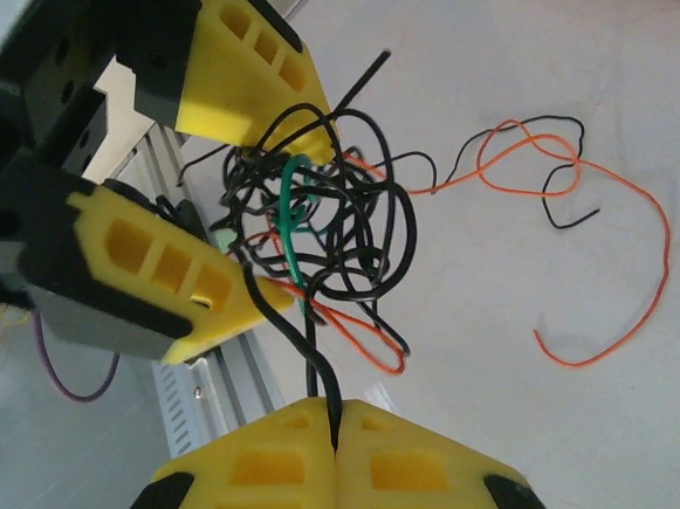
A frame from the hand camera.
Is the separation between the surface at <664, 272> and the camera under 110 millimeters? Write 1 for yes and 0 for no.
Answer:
0
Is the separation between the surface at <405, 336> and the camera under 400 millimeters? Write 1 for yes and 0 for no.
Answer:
1
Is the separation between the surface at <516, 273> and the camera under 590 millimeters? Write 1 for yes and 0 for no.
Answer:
1
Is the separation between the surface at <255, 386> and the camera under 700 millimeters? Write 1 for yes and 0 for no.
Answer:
1
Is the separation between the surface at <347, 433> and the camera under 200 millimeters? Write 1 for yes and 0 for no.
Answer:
1
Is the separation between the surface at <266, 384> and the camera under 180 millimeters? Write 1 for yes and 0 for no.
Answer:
0
